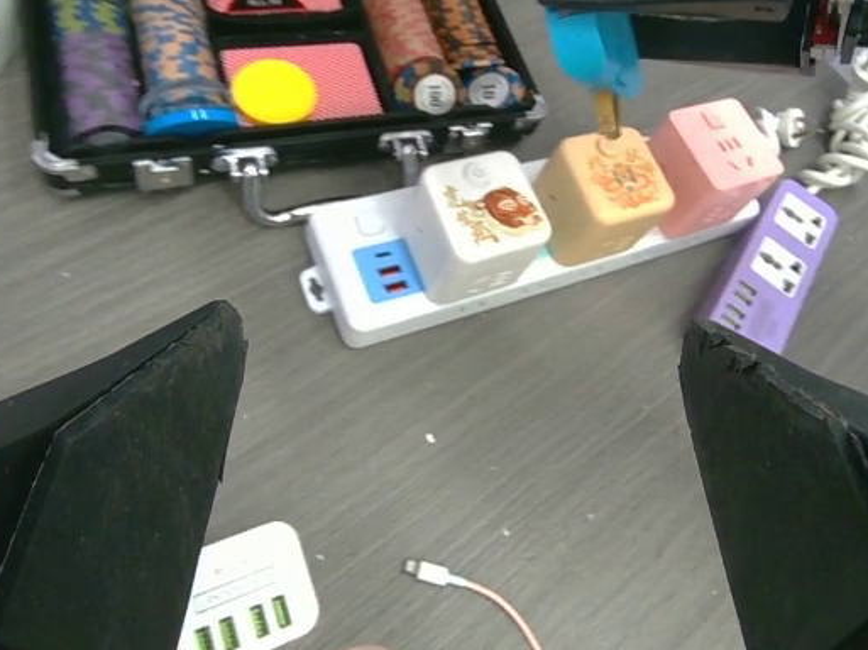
Input: If the photo were flipped vertically, which side would the tan cube near (604, 192) be on, right or left?
Output: right
Input: A hand reaching in from which edge of the photo is more likely to knock the tan cube near (604, 192), left or right?
Output: right
